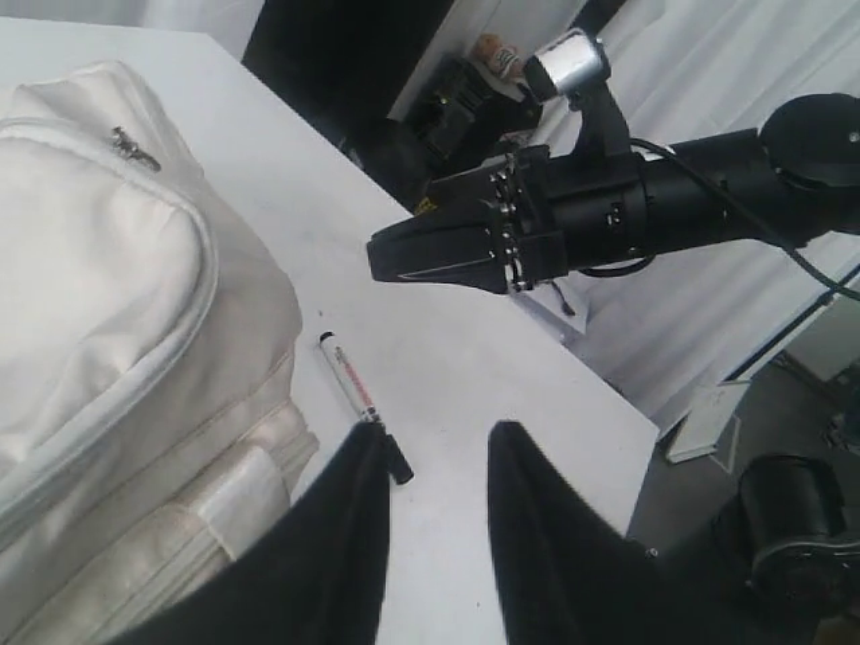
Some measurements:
Measured along the approach axis, the fingertips are short of the grey zipper slider by 195 mm.
The side-to-side move that centers the gripper on the grey zipper slider is 133 mm to the left.
